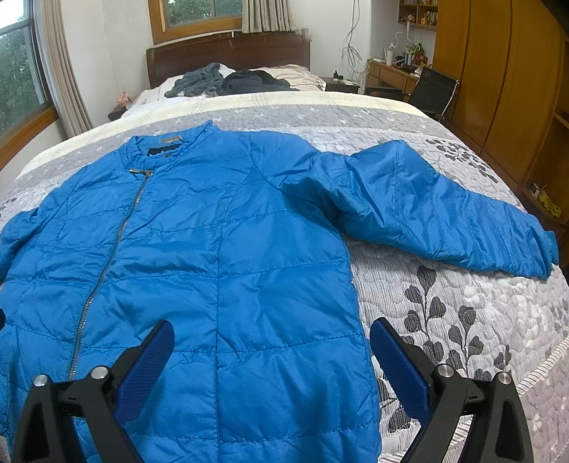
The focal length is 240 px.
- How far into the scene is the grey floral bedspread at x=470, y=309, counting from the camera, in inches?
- Along the camera's viewing axis, the grey floral bedspread at x=470, y=309 is 7.3 in out.
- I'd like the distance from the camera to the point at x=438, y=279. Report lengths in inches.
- The camera is separated from the point at x=438, y=279 by 8.2 in.
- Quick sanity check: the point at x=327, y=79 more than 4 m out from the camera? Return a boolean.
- False
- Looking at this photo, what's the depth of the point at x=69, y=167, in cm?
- The distance between the lens and the point at x=69, y=167 is 39.9 cm.
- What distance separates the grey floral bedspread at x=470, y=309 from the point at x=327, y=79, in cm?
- The direct distance between the grey floral bedspread at x=470, y=309 and the point at x=327, y=79 works out to 271.3 cm.
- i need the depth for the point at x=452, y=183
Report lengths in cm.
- In this image, the depth of the point at x=452, y=183 is roughly 29.3 cm.
